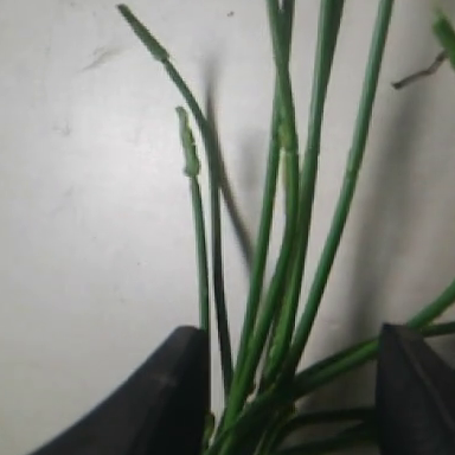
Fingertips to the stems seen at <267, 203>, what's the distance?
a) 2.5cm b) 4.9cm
b

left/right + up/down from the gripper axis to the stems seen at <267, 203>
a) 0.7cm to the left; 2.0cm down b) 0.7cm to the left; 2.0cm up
b

